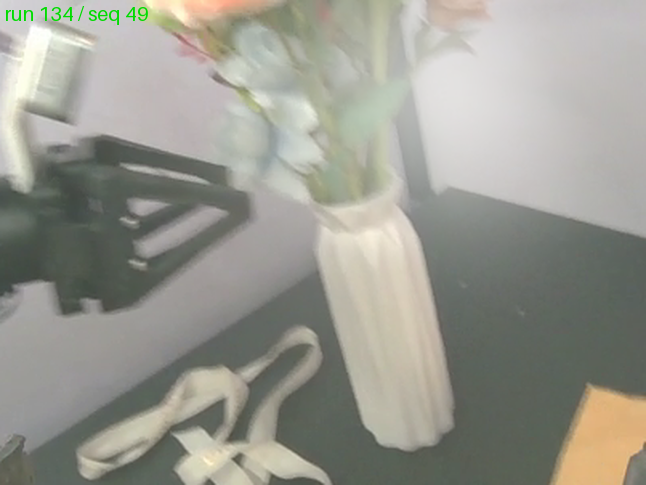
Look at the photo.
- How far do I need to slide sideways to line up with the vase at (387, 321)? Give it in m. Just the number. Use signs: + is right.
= +0.047
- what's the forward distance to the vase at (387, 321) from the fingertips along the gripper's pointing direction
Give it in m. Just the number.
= 0.336
